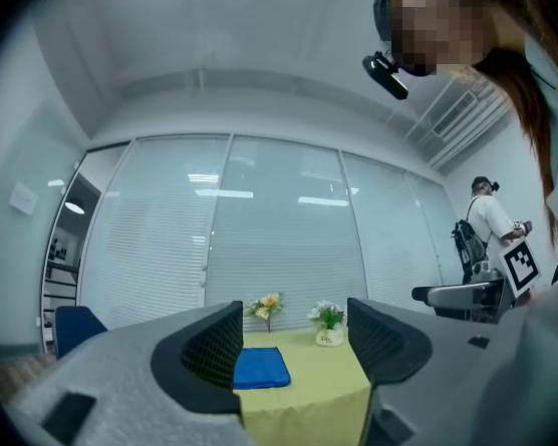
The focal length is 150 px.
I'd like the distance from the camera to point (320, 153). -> 139.6 centimetres
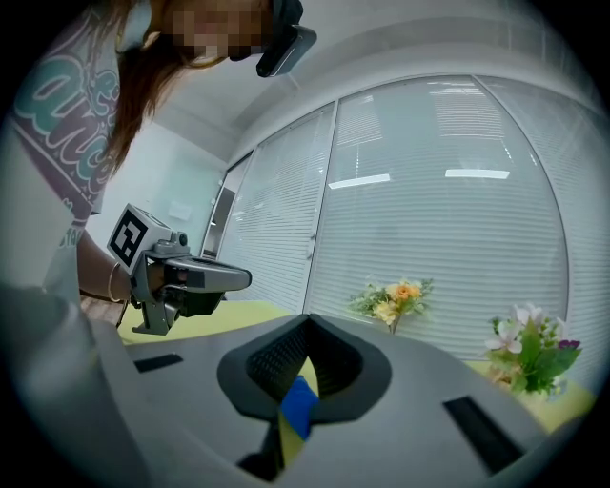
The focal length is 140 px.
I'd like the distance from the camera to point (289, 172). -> 94.0 centimetres
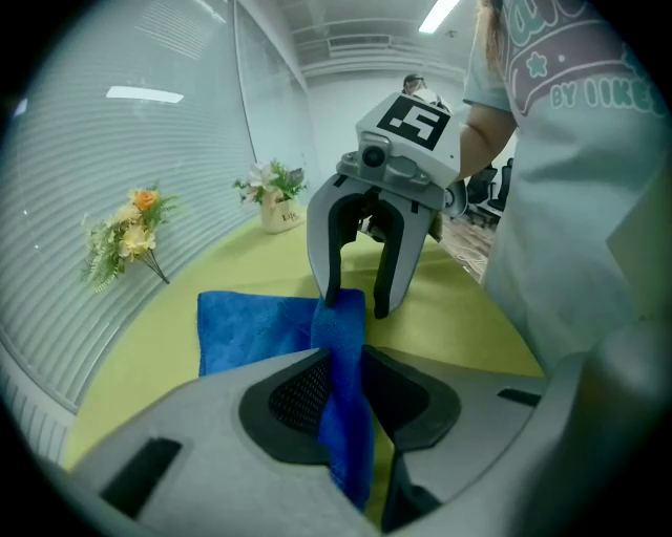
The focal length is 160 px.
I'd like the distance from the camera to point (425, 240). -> 25.3 centimetres
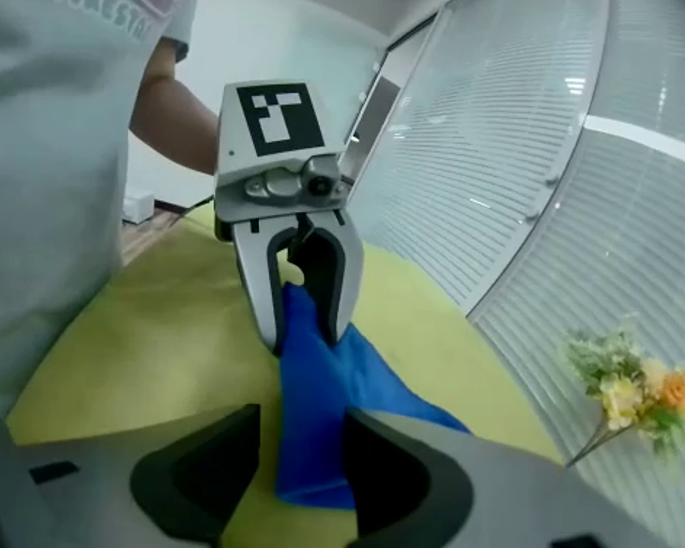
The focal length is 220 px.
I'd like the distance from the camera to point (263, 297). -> 14.1 centimetres
